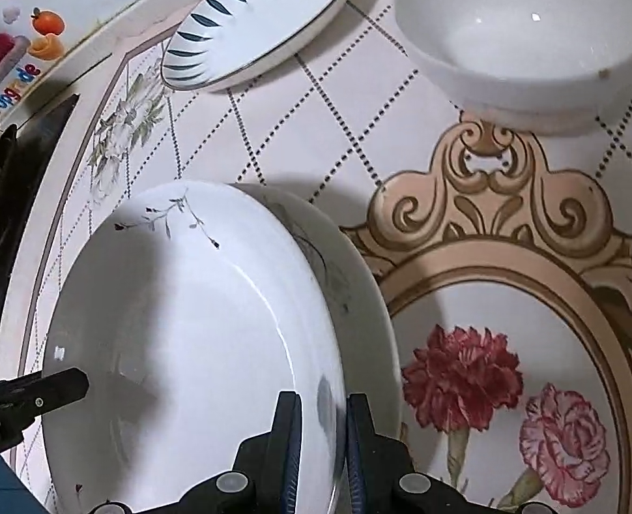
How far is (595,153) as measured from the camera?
0.15m

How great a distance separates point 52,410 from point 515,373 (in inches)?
9.80

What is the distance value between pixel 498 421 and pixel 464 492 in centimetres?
3.1

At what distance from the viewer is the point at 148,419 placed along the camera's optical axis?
0.643ft

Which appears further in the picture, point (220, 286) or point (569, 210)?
point (220, 286)

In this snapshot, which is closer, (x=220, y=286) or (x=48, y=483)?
(x=220, y=286)

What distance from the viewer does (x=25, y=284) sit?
373 mm

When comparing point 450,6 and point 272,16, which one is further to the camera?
point 272,16

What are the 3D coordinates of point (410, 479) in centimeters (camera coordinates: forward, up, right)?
(7.4, -4.7, 2.0)

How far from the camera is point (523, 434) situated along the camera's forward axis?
0.413 ft

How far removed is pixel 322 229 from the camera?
0.531 ft

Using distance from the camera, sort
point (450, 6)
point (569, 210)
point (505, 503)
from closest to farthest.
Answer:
1. point (505, 503)
2. point (569, 210)
3. point (450, 6)

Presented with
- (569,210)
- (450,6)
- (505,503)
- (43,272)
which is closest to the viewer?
(505,503)

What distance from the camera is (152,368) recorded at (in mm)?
202

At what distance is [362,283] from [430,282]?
0.04 m

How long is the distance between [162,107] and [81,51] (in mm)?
316

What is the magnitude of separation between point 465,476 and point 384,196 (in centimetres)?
12.9

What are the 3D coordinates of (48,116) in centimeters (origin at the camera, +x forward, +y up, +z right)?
(53.1, 24.6, -44.0)

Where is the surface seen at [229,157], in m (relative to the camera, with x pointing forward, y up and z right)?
(0.252, 0.065, -0.056)

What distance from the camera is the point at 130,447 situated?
191 millimetres

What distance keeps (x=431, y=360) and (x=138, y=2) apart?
514 millimetres

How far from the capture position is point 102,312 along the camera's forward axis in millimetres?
209

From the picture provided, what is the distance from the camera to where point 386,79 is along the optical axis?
214 mm
